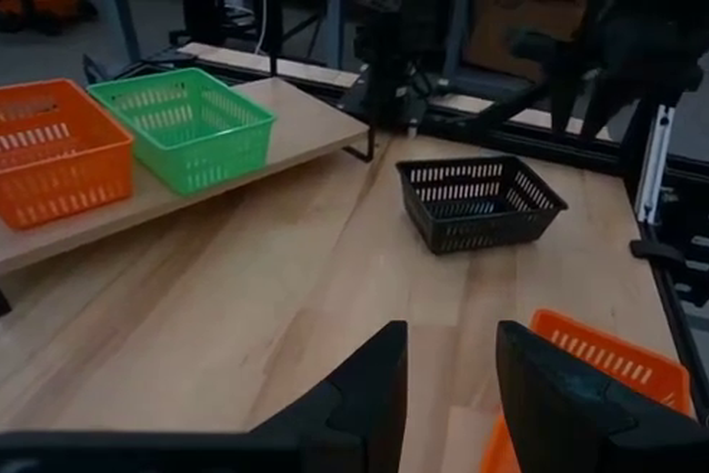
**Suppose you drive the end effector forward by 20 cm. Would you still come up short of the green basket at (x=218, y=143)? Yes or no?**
yes

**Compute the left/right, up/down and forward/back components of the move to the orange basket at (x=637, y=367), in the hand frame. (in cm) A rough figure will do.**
right by 15; down by 13; forward by 20

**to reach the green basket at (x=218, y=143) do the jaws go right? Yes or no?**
no

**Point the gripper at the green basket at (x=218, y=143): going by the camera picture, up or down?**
up

